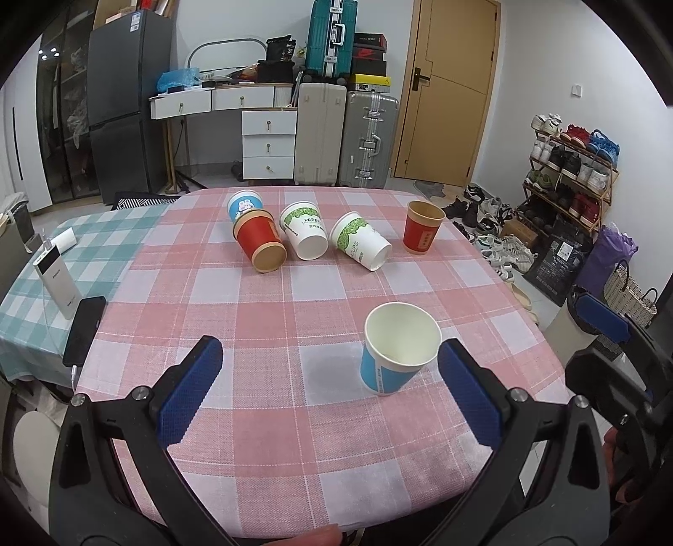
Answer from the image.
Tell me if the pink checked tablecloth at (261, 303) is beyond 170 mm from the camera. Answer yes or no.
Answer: yes
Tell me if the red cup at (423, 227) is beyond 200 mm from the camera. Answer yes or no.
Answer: yes
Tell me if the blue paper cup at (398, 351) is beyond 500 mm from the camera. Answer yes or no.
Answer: no
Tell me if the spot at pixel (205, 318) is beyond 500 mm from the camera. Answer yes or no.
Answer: no
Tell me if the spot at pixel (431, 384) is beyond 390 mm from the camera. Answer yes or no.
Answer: no
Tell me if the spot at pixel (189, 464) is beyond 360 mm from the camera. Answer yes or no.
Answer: no
